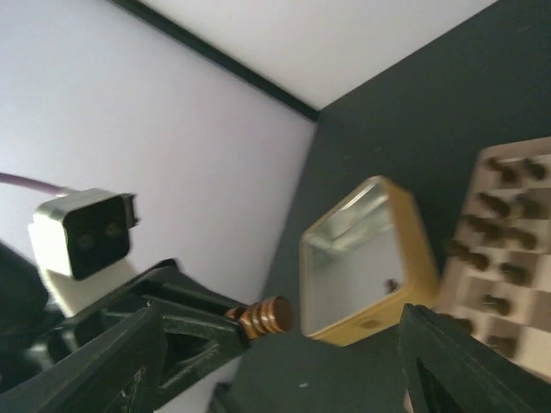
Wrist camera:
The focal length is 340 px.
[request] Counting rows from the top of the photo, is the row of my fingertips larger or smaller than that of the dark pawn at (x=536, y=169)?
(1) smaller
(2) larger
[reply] (2)
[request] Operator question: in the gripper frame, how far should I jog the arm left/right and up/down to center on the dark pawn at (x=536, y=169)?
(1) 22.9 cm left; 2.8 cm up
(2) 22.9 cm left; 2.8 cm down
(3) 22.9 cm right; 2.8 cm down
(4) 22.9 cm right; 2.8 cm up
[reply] (3)
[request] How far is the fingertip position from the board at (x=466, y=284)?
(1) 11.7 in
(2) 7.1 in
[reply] (1)
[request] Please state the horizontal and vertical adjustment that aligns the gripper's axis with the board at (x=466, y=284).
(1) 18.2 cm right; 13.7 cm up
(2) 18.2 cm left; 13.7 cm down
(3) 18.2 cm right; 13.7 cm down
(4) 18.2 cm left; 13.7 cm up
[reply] (3)
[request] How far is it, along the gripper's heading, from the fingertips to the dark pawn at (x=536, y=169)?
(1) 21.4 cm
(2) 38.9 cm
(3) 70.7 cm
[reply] (1)
